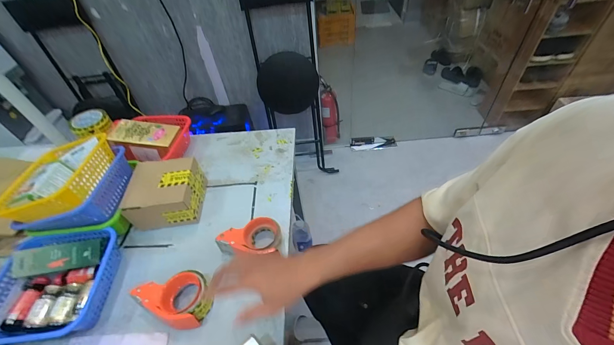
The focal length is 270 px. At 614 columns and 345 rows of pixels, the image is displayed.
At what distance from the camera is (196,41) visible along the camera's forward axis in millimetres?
1305

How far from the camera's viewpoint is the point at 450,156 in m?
1.827

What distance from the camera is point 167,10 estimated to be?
1196mm

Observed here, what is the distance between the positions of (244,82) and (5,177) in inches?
38.79

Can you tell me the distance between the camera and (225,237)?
1.979ft

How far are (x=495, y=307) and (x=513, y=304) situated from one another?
0.021m

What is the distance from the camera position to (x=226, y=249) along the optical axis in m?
0.615

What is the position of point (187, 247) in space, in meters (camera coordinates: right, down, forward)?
(-0.297, 0.185, 0.675)

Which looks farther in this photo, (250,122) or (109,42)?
(250,122)

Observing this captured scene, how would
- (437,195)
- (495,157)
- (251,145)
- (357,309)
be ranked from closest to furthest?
(495,157) < (437,195) < (357,309) < (251,145)

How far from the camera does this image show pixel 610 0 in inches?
53.63

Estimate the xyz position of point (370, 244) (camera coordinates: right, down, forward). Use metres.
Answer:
(0.099, 0.111, 0.423)

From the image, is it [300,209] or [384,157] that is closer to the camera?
[300,209]

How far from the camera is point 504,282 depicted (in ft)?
0.720

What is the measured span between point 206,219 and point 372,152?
1401 mm

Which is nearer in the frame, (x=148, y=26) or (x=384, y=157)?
(x=148, y=26)

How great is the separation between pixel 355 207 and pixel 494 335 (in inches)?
56.46

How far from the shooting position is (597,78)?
1.631m

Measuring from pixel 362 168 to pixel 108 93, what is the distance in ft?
5.056

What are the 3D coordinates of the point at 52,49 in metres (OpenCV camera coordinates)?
(-1.209, -0.587, 1.294)

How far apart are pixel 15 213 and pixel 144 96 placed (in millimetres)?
1098

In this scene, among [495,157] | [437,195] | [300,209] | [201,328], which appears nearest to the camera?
[495,157]

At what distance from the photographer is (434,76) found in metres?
2.460
